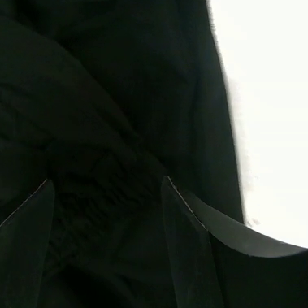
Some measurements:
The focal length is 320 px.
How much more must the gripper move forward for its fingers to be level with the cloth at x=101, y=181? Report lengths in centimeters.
1.7 centimeters.
